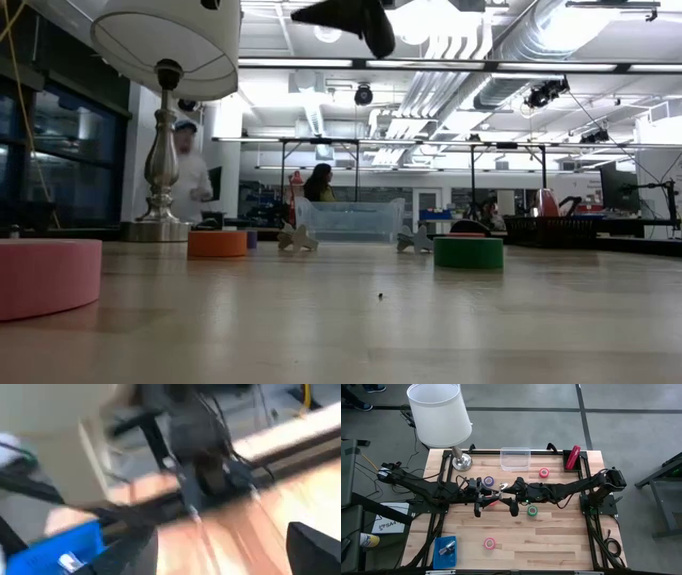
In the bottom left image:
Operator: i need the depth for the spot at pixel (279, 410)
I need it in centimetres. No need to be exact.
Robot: Maybe 261 centimetres.
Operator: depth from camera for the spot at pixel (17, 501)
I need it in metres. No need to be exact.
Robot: About 2.82 metres.
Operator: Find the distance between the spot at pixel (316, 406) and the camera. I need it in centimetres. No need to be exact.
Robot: About 243 centimetres.
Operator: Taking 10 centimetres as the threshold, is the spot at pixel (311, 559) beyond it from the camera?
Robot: No
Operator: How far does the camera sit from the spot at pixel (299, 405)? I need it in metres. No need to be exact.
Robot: Maybe 2.55 metres.
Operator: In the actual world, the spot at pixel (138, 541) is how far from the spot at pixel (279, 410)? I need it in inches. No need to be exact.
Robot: 109 inches or so.
